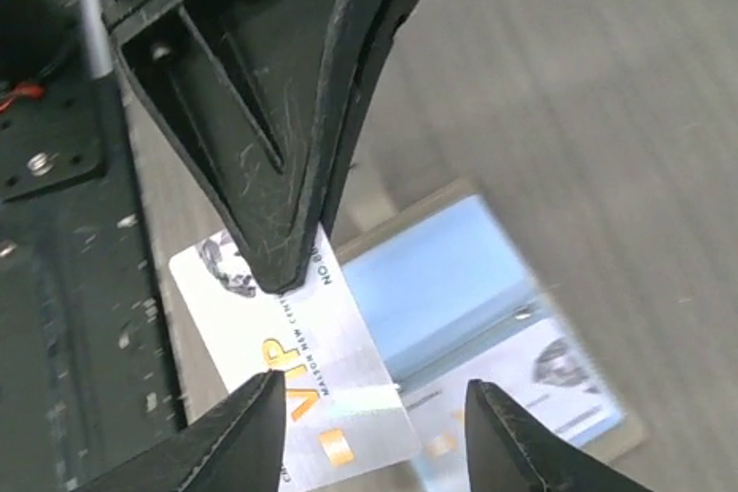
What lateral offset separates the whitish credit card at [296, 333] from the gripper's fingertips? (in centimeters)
Left: 2 cm.

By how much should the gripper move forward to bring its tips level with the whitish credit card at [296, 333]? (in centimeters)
5 cm.

